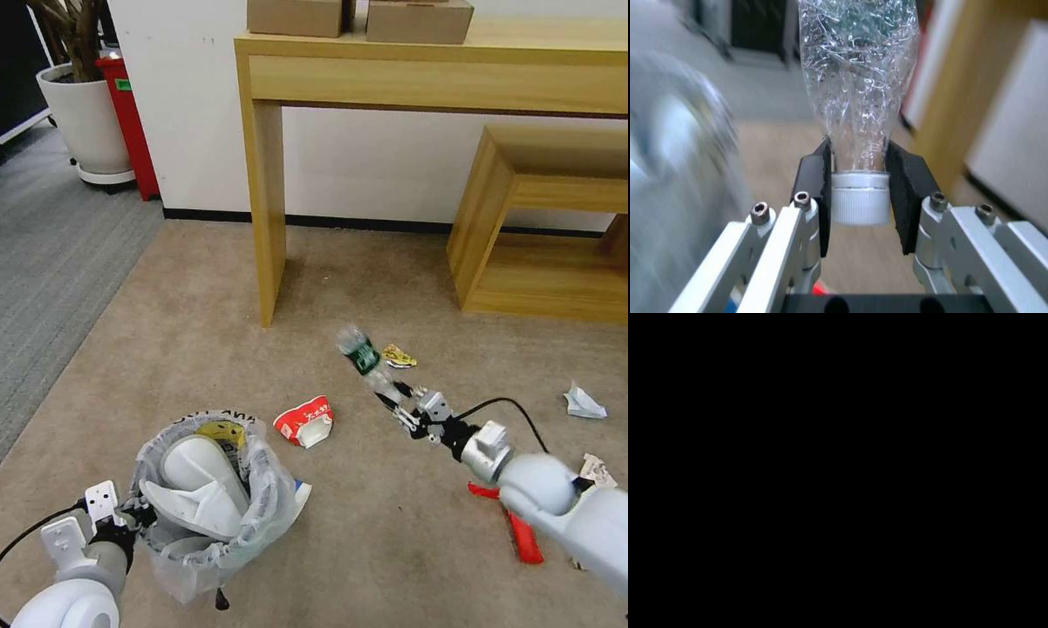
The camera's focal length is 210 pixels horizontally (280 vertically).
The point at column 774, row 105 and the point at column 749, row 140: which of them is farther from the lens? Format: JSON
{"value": "point at column 774, row 105"}
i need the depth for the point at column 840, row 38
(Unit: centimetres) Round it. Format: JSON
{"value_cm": 12}
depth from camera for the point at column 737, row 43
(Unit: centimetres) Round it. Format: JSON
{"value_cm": 149}
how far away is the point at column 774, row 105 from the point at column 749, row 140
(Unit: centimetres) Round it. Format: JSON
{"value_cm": 34}
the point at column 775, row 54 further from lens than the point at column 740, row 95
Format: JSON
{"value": true}
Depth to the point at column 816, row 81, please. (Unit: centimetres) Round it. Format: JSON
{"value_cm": 13}
